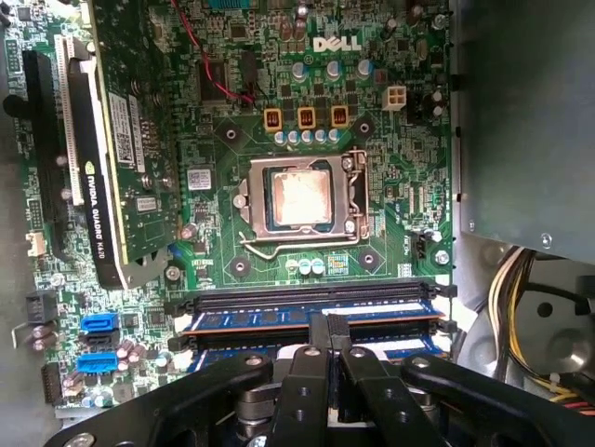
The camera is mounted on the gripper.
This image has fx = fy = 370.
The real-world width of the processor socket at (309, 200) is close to 51 millimeters.
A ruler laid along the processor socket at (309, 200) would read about 74 millimeters.
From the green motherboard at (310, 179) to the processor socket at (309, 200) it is 12 millimeters.
